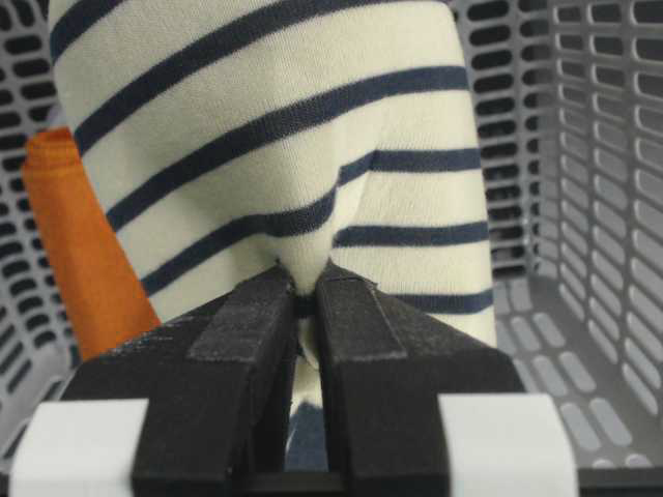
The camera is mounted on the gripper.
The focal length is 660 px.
Under 10 in from the camera, point [571, 310]?
(1) Yes
(2) No
-> 2
Looking at this photo, what's the depth of point [524, 273]?
(1) 9 in
(2) 36 in
(3) 18 in
(4) 4 in
-> 3
Tell me the distance from the viewpoint to point [511, 285].
(1) 11 in
(2) 18 in
(3) 28 in
-> 2
Is point [530, 252] further away from the camera than point [131, 287]?
(1) No
(2) Yes
-> 2
